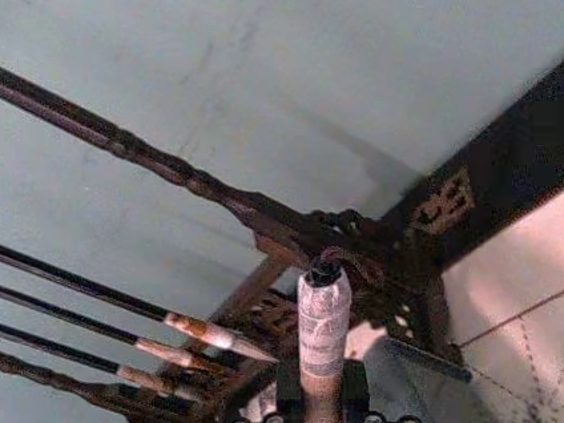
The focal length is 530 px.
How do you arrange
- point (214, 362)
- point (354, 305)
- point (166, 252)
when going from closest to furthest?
point (354, 305), point (214, 362), point (166, 252)

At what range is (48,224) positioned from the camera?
0.475 metres

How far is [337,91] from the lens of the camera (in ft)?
1.148

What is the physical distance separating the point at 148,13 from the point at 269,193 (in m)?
0.167

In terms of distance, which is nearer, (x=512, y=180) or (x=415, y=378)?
(x=415, y=378)

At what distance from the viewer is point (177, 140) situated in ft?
1.284

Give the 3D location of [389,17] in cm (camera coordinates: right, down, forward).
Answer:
(6.4, -11.5, 30.9)

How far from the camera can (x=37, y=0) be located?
31.6 centimetres

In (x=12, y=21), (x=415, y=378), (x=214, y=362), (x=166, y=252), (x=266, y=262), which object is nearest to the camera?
(x=415, y=378)

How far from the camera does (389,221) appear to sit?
417 mm

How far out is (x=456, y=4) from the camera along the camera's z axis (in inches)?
11.81

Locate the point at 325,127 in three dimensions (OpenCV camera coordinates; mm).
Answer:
(31, -60, 372)

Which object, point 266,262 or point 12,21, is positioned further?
point 12,21

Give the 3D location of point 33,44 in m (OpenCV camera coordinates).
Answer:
(-0.160, -0.108, 0.339)

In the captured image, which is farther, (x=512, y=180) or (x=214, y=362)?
(x=214, y=362)

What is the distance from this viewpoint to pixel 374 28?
31.5 cm

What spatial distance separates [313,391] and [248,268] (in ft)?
1.173

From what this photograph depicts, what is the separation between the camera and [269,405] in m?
0.448

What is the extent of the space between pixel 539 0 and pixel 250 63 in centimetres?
17.6

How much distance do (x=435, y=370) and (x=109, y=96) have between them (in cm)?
27.4

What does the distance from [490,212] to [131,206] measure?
0.289 m

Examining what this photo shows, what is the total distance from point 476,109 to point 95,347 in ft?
1.717

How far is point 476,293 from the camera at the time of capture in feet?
0.953
